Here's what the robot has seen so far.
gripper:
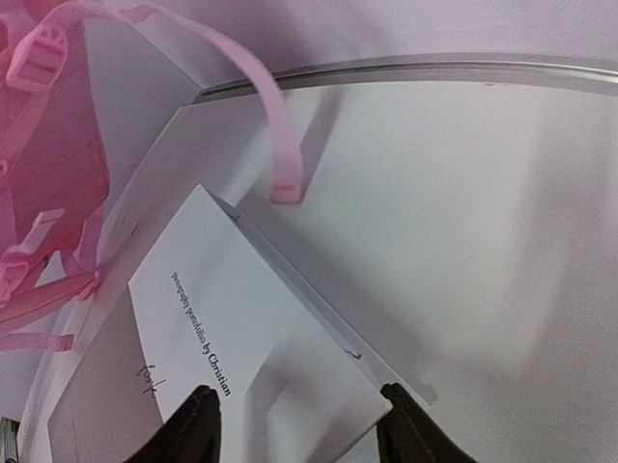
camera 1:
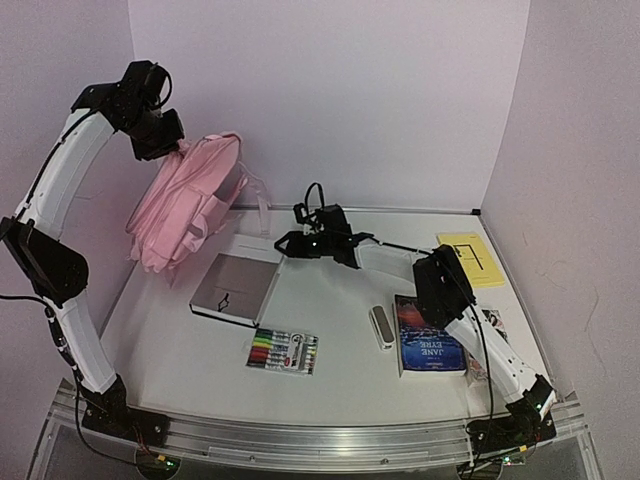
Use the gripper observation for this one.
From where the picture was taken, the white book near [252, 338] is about 0.124 m away.
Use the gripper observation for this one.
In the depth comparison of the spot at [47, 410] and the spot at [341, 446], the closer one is the spot at [341, 446].
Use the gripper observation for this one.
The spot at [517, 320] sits 0.100 m from the camera.
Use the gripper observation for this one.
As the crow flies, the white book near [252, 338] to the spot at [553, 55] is 0.226 m.
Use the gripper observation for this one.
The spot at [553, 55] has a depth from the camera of 0.140 m.
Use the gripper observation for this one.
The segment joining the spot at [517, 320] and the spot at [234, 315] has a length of 0.112 m.
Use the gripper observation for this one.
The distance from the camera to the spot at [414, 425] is 0.067 m.
